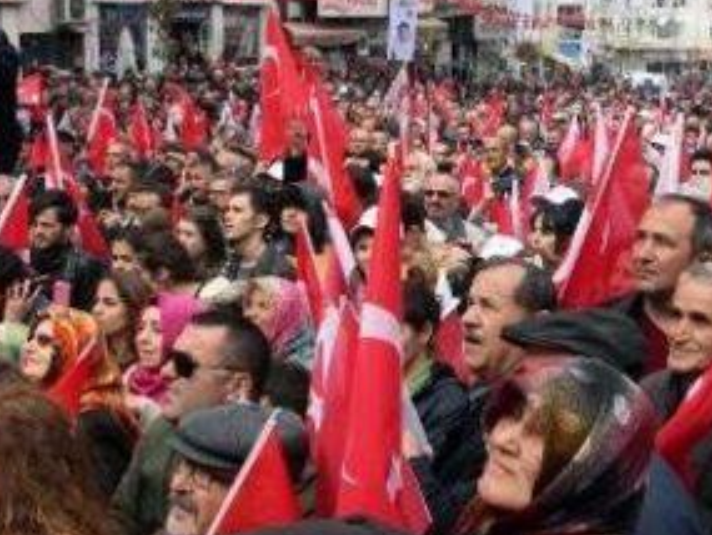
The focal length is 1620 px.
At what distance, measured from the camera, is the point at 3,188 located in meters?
10.3

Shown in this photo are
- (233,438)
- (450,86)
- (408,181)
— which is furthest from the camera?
(450,86)

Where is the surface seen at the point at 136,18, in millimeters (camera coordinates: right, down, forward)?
(-5108, -5815, 38484)

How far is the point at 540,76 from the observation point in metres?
57.0

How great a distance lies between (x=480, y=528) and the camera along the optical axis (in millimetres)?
2996

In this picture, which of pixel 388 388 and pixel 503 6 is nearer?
pixel 388 388

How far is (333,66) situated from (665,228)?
1593 inches

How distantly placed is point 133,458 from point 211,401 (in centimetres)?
27

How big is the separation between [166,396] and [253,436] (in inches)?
55.8

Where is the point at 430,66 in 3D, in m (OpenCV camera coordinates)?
(2.24, -6.02, 48.41)

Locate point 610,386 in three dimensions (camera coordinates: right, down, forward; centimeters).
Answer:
(47, 22, 296)

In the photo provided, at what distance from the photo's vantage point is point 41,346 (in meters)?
5.26

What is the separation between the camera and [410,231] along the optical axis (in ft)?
24.1

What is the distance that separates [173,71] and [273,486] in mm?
28230

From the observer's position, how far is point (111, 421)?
16.1 ft

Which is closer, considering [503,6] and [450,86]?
[450,86]

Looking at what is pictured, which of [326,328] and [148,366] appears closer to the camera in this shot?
[326,328]

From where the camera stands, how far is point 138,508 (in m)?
4.44

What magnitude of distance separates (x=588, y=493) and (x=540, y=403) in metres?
0.19

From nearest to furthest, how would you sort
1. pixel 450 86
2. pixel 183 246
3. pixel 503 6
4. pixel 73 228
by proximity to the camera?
pixel 183 246 → pixel 73 228 → pixel 450 86 → pixel 503 6

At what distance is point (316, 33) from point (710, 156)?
3638cm

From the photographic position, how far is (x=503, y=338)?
4.61 m

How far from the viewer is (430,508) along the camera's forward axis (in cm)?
431
